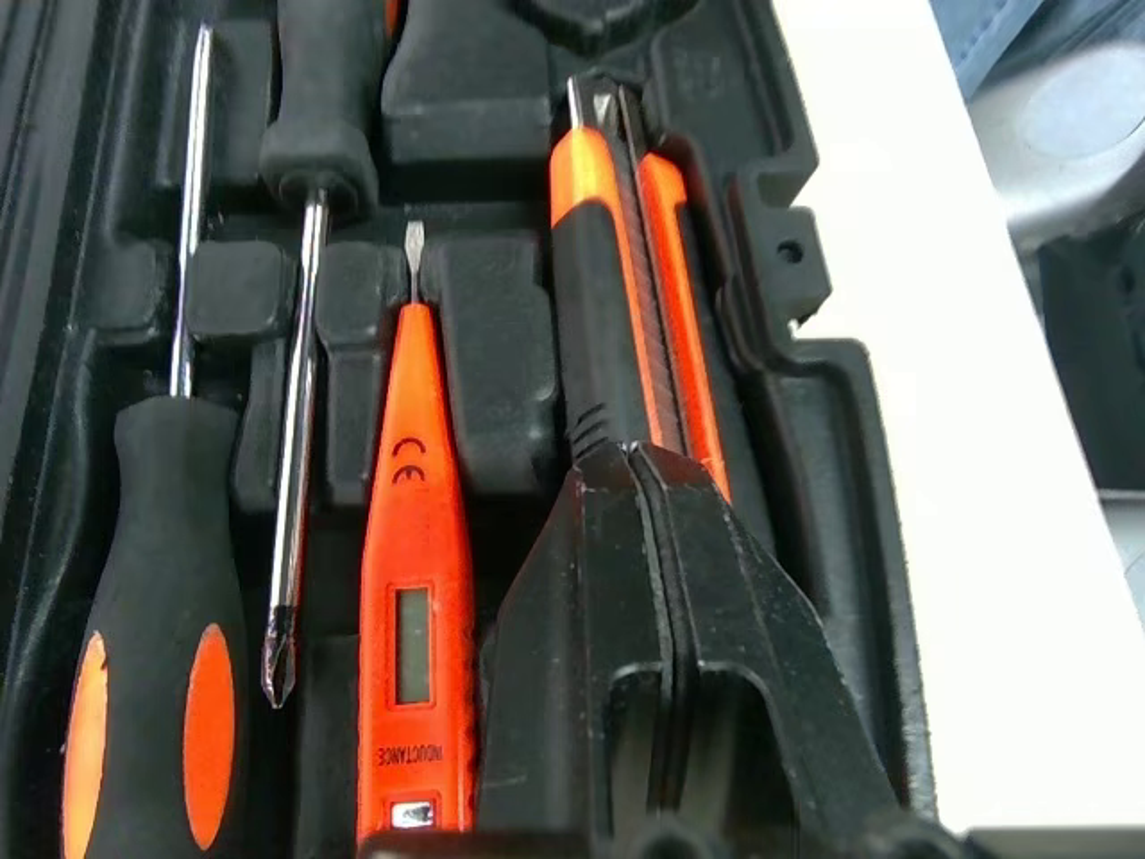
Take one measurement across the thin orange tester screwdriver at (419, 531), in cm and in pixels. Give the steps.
Real span: about 1.5 cm
Opposite edges: (367, 531), (465, 532)
Span in the image = sqrt((465 - 367)^2 + (532 - 531)^2) = 98 px
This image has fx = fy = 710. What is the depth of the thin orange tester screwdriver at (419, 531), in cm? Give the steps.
Depth = focal length * real span / span in the image = 710 * 1.5 / 98 = 10.9 cm
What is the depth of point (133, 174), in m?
0.134
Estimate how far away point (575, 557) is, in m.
0.069
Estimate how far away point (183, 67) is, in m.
0.148
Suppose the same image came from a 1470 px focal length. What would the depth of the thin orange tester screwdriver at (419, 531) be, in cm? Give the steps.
Depth = focal length * real span / span in the image = 1470 * 1.5 / 98 = 22.5 cm
